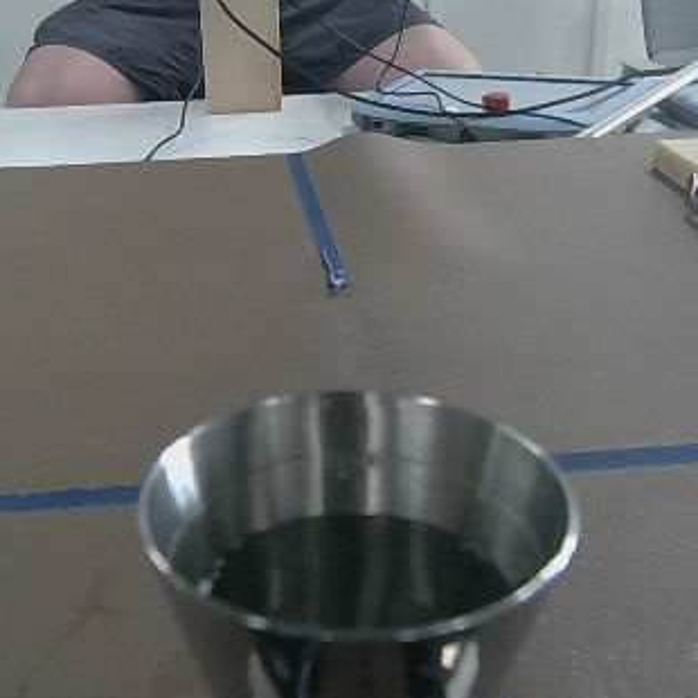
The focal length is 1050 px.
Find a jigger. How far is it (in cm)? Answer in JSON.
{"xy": [356, 550], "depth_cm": 13.5}
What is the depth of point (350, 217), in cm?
57.7
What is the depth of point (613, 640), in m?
0.26
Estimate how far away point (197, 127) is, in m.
1.25
